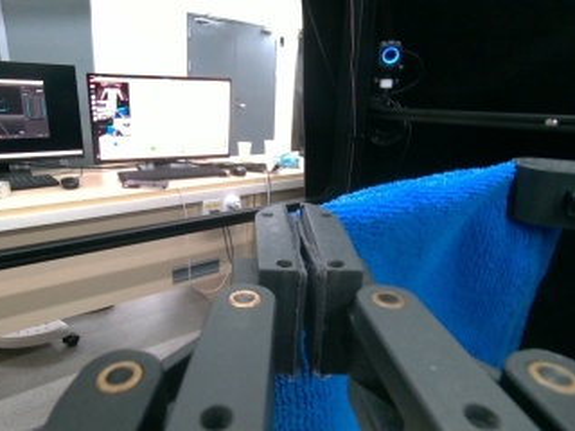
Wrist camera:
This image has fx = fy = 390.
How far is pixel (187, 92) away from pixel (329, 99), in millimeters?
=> 674 millimeters.
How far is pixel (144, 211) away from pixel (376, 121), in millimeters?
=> 890 millimeters.
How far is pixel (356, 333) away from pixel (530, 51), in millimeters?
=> 1296 millimeters.
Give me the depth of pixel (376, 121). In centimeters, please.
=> 144.7 centimeters.
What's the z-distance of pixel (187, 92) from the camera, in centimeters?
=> 168.0 centimeters.
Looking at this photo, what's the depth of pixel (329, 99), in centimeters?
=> 137.1 centimeters.
